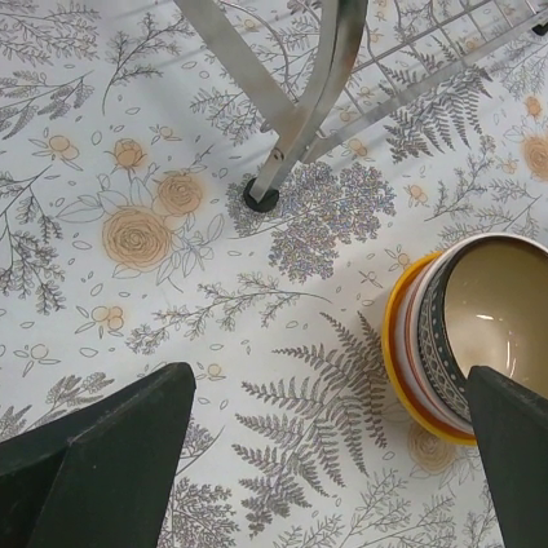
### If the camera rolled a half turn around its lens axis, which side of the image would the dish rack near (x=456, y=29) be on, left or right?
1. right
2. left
2

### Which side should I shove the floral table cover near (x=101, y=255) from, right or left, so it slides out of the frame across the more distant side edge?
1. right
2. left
2

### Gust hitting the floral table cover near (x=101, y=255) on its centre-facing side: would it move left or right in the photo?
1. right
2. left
2

